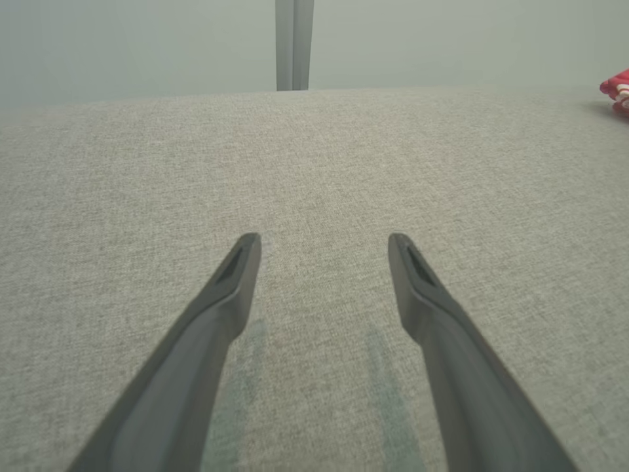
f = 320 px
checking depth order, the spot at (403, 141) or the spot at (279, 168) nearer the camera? the spot at (279, 168)
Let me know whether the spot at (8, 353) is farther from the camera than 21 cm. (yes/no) no
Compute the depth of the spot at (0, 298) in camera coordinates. 12.5 cm
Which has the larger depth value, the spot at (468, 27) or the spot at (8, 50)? the spot at (468, 27)
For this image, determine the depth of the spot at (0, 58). 40.7 cm
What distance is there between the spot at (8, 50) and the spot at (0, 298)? 48.9 cm
